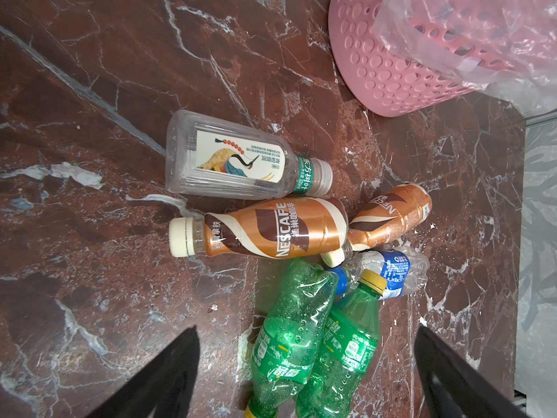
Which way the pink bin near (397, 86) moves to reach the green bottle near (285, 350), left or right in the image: left.
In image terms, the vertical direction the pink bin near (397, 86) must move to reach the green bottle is down.
